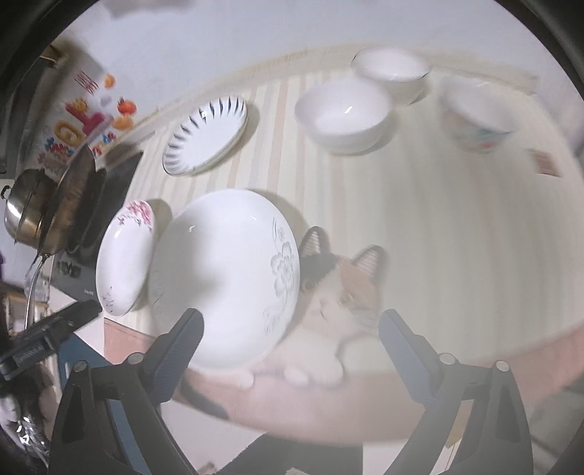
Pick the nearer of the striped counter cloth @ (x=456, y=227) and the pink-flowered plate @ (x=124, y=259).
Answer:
It's the striped counter cloth.
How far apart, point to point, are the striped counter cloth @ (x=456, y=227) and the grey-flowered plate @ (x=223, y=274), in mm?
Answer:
Close to 277 mm.
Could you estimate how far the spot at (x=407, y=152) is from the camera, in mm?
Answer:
Looks like 237 mm.
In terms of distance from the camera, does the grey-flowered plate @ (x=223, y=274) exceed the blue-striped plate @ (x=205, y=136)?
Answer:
no
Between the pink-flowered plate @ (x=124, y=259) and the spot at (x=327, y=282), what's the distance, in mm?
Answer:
I'd say 375 mm.
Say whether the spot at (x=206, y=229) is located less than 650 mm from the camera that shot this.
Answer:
yes
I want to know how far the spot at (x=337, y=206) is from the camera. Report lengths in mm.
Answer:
Roughly 245 mm.
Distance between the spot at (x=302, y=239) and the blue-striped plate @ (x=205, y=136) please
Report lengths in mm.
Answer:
295 mm
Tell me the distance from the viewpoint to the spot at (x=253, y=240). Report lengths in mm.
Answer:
Somewhere near 254 mm.
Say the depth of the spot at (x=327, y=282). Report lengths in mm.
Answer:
I'd estimate 224 mm.
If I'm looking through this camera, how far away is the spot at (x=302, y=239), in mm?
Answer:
That's 245 mm.
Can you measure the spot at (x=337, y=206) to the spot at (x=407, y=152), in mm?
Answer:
Roughly 120 mm.
